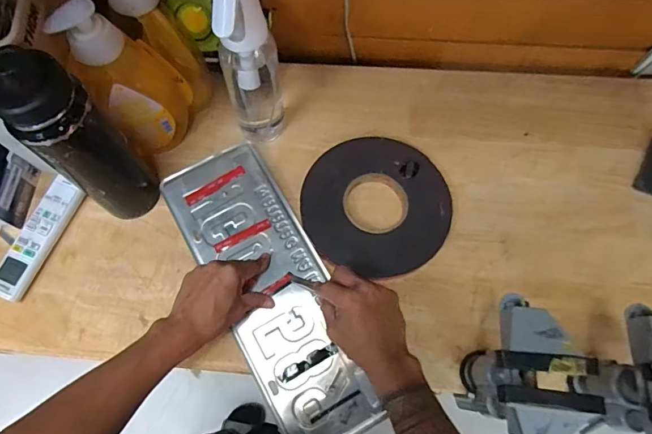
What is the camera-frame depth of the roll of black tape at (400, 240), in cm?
56.1
